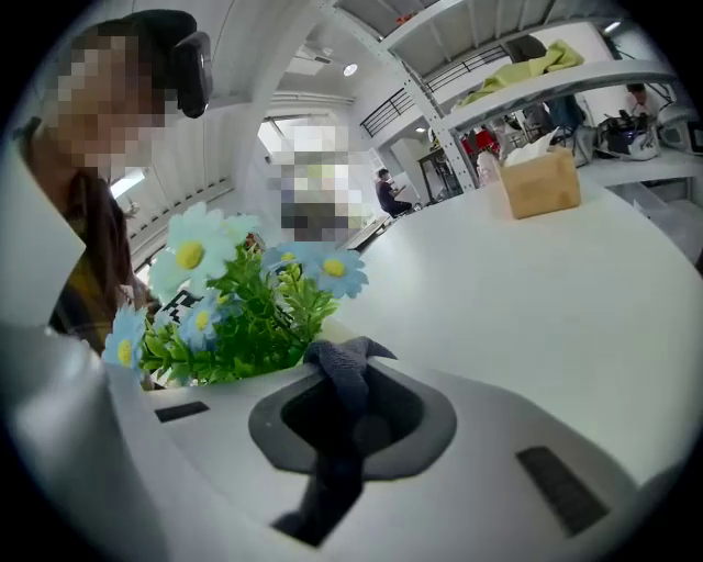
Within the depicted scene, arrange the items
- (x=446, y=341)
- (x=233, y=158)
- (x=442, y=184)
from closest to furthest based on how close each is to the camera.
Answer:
(x=446, y=341), (x=233, y=158), (x=442, y=184)

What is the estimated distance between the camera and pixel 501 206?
260 mm

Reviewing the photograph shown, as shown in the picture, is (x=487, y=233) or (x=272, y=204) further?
(x=272, y=204)

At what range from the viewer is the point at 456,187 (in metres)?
2.532

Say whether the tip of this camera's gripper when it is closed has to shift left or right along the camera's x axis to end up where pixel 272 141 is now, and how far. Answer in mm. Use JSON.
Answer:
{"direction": "left", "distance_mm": 2305}

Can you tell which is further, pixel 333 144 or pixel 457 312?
pixel 333 144

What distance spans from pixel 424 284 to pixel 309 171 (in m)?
5.267

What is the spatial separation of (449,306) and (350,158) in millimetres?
6730

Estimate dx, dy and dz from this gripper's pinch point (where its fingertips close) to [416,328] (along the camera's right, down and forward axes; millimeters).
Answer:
(73, 5, 67)

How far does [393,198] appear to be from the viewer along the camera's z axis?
3.111m

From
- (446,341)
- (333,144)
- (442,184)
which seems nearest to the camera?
(446,341)

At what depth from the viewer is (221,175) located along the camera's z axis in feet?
7.513

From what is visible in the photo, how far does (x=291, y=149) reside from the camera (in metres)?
3.901

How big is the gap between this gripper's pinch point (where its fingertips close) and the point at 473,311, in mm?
128

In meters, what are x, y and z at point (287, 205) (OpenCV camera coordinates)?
(-1.535, -1.561, 3.353)

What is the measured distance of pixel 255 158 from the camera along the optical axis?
2.985 metres

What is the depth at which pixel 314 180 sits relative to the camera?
4.376 meters

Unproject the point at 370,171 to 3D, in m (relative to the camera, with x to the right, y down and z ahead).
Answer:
(0.430, -3.260, 4.669)

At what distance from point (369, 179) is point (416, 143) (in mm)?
2709

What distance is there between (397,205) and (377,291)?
3.297 m

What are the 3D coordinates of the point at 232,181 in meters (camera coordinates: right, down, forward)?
(-2.461, -1.877, 2.570)

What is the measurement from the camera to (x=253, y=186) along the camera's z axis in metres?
2.965

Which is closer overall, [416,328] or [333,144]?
[416,328]

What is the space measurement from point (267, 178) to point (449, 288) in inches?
168.68

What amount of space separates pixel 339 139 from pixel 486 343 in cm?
714.5

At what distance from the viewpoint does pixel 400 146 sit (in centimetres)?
213.0
